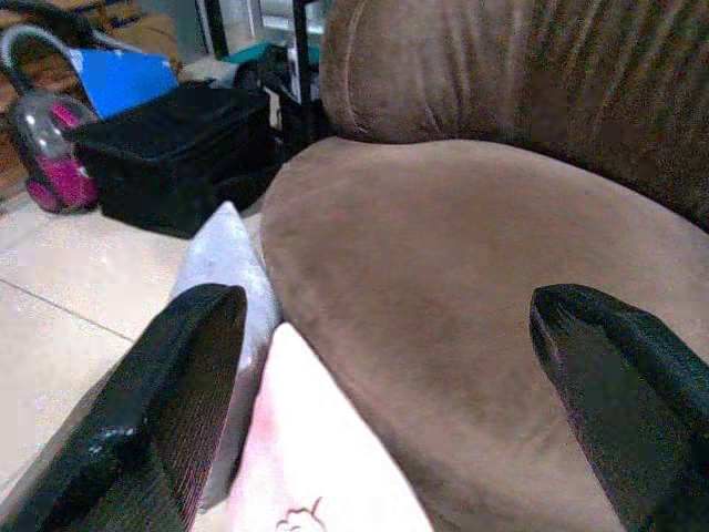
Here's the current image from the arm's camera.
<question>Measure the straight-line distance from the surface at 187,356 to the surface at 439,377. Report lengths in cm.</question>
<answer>Somewhere around 37.4 centimeters.</answer>
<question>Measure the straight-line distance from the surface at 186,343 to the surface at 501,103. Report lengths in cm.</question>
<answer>Somewhere around 76.5 centimeters.</answer>
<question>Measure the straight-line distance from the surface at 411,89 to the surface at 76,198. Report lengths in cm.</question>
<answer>Somewhere around 99.4 centimeters.</answer>
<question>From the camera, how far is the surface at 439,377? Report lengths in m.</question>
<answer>Roughly 0.417 meters from the viewpoint.</answer>
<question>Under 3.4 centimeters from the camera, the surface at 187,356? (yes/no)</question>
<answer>no</answer>
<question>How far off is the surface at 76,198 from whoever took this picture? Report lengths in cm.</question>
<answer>It's roughly 122.6 centimeters from the lens.</answer>
